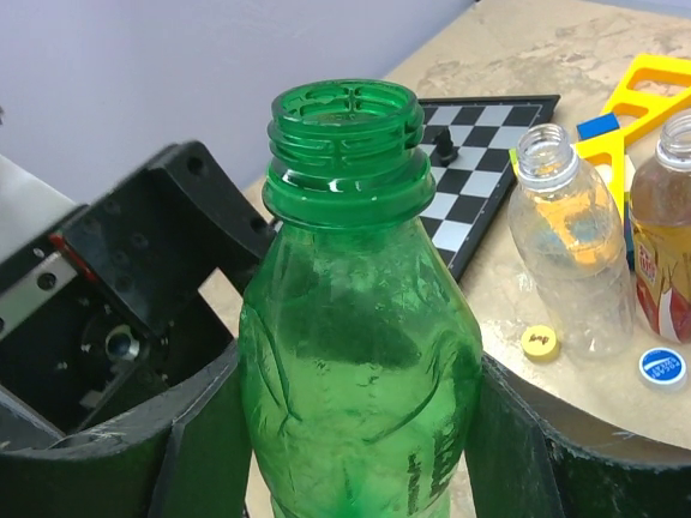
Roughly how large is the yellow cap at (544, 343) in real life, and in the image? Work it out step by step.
Real span ≈ 3.0 cm
Opposite edges: (521, 343), (558, 343)
Span in the image = 558 - 521 = 37 px
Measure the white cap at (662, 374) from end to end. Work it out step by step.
Real span ≈ 3.1 cm
Opposite edges: (662, 348), (662, 390)
Span in the image = 390 - 348 = 42 px
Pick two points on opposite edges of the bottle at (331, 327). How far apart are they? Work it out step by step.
Real span ≈ 5.7 cm
Opposite edges: (240, 327), (479, 327)
Span in the image = 479 - 240 = 239 px
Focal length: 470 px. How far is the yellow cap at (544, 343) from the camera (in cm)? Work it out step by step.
Distance = focal length * real span / span in the image = 470 * 3.0 / 37 = 38.1 cm
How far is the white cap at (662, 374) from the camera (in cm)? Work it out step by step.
Distance = focal length * real span / span in the image = 470 * 3.1 / 42 = 34.7 cm
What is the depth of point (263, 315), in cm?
10.5
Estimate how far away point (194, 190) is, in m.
0.173
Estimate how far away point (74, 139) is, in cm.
69.4
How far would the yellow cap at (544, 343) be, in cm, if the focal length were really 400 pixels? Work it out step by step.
Distance = focal length * real span / span in the image = 400 * 3.0 / 37 = 32.4 cm
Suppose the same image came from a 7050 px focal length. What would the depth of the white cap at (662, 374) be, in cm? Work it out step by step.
Distance = focal length * real span / span in the image = 7050 * 3.1 / 42 = 520.4 cm
